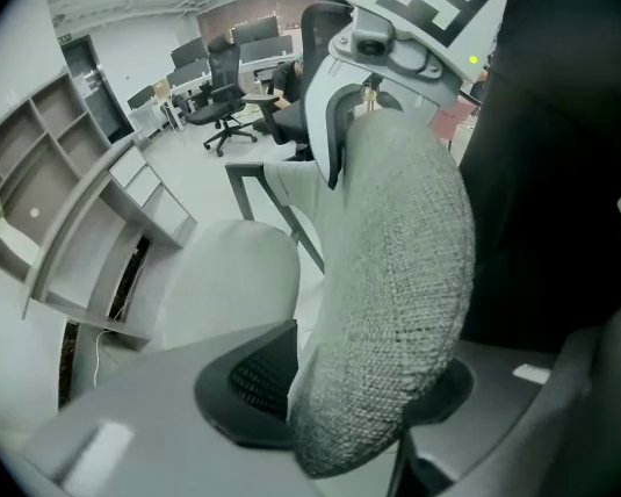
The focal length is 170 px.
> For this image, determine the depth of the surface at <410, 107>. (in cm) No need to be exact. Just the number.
11
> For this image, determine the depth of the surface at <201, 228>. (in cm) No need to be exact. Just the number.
118
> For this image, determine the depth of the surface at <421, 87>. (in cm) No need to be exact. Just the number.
9
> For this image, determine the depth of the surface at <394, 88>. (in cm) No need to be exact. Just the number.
10
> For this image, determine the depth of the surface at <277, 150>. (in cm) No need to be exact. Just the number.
154
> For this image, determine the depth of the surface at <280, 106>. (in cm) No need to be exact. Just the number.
130
